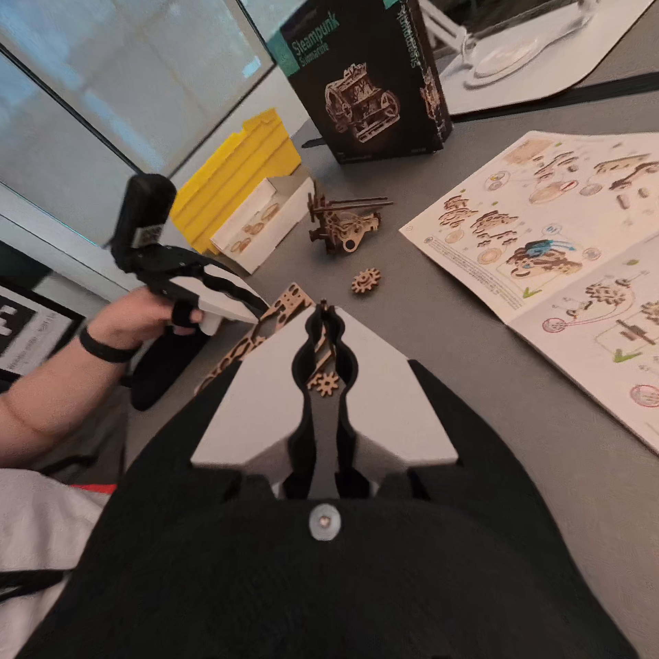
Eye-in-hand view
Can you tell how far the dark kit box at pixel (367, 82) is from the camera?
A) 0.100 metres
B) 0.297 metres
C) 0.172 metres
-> B
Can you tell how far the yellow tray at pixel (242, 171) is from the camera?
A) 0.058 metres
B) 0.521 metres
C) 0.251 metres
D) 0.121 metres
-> B
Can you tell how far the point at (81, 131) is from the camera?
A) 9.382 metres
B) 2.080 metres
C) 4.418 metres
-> B
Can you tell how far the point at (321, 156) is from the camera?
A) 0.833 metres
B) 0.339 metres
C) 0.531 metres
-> C
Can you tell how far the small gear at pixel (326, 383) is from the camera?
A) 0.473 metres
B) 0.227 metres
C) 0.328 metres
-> B
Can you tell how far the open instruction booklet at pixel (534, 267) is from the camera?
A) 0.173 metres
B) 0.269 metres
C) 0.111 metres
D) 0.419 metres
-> A
